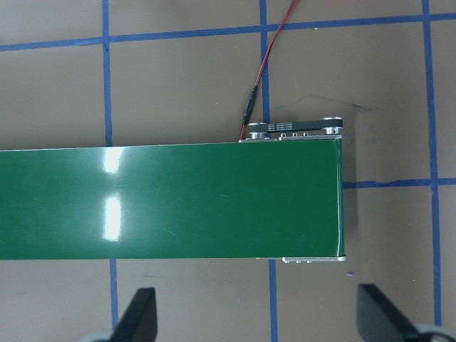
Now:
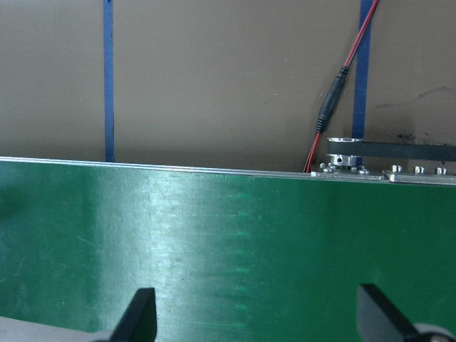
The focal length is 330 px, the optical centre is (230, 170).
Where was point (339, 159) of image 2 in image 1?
[255, 135]
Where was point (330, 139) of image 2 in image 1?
[249, 124]
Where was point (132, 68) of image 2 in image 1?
[123, 91]
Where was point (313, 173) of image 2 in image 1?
[239, 141]
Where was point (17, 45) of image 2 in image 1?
[39, 79]
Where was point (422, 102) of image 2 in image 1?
[300, 104]
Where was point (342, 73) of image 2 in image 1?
[254, 89]
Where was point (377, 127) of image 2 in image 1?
[277, 119]
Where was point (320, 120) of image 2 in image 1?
[244, 117]
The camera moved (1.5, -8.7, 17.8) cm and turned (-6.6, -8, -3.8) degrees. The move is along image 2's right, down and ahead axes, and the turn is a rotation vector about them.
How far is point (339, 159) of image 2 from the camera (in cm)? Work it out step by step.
Match in image 1: (255, 135)
Lens distortion: small
Corrected for the turn = (255, 135) rotated by (6.6, 8, 3.8) degrees = (307, 98)
Disparity in y = 98 − 159 = -61 px
Pixels from centre = 98 − 170 = -72 px
Depth = (focal length × move down − pixels from centre × move ahead) ÷ disparity = (330 × (-8.7) − (-72) × 17.8) ÷ (-61) = (-2871 − (-1281.6)) ÷ (-61) = -1589.4 ÷ (-61) = 26.1 cm
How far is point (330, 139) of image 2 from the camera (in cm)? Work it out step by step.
Match in image 1: (249, 124)
Lens distortion: small
Corrected for the turn = (249, 124) rotated by (6.6, 8, 3.8) degrees = (301, 86)
Disparity in y = 86 − 139 = -53 px
Pixels from centre = 86 − 170 = -84 px
Depth = (focal length × move down − pixels from centre × move ahead) ÷ disparity = (330 × (-8.7) − (-84) × 17.8) ÷ (-53) = (-2871 − (-1495.2)) ÷ (-53) = -1375.8 ÷ (-53) = 26.0 cm
